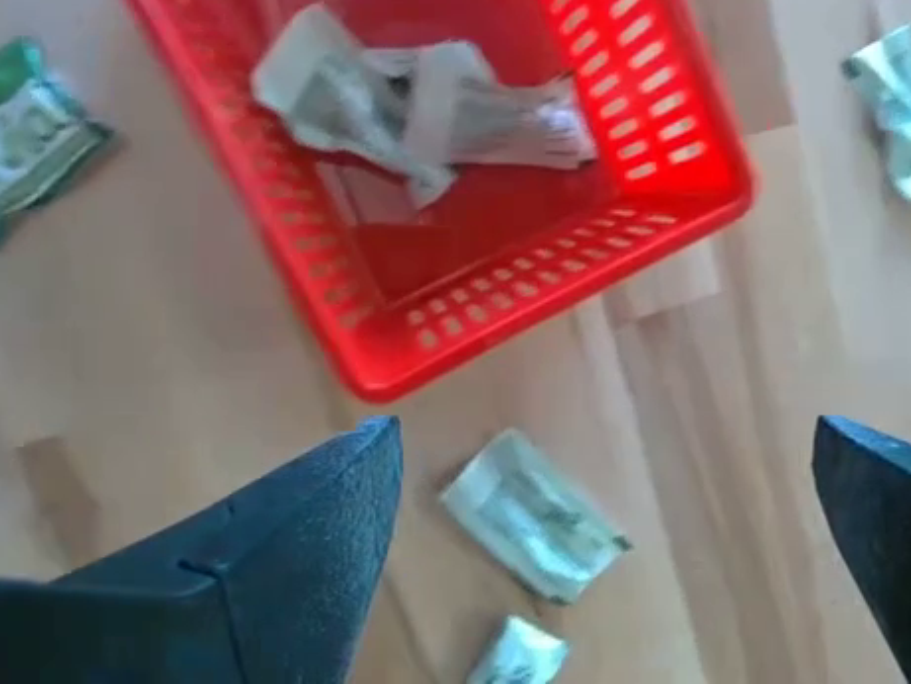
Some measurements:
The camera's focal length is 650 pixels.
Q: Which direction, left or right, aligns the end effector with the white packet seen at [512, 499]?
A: left
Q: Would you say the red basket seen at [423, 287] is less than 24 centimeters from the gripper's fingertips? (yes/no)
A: yes
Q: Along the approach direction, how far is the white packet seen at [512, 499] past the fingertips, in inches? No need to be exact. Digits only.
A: 3
